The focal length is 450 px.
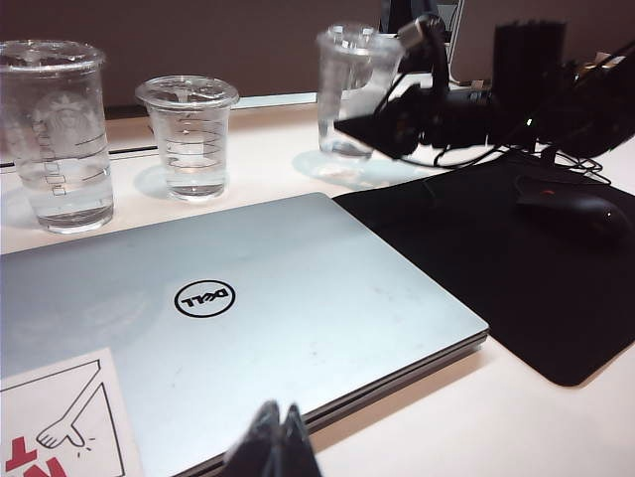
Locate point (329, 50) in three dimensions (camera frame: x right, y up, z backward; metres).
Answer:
(0.004, 0.186, -0.444)

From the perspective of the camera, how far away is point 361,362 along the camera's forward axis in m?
0.273

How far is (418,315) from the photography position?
312 mm

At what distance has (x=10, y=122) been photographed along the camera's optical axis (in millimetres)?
345

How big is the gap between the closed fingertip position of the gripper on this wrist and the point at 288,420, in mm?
149

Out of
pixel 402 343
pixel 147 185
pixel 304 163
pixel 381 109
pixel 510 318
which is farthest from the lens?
pixel 304 163

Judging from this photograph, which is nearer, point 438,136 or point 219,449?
point 219,449

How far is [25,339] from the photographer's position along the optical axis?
267 millimetres

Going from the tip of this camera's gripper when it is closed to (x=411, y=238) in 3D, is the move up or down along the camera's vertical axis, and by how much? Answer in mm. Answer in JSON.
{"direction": "up", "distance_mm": 39}

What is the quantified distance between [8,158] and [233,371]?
44.6cm

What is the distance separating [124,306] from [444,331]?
8.33 inches

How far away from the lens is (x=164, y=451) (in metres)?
0.215

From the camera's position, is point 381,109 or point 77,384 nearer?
point 77,384

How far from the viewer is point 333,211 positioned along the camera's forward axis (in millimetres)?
430

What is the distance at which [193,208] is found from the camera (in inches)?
18.07

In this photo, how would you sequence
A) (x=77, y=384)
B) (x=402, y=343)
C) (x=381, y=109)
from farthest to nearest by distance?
1. (x=381, y=109)
2. (x=402, y=343)
3. (x=77, y=384)

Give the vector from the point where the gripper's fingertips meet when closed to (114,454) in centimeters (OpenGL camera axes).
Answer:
(-8.9, -6.2, -11.6)

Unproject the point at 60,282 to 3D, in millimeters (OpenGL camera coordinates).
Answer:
(-184, -30, -313)

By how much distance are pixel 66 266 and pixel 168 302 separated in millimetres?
88

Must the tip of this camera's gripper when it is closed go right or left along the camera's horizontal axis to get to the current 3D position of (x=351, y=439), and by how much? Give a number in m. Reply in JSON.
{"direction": "right", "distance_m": 0.023}

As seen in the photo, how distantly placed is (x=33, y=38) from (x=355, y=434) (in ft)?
1.982

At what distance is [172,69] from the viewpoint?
2.166 feet

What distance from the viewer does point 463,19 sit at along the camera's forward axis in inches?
34.91

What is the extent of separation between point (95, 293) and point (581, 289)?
379 millimetres

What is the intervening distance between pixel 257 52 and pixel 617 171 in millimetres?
557

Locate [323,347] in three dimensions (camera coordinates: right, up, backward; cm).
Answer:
(-0.1, -6.7, -28.0)

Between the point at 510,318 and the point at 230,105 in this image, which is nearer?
the point at 510,318
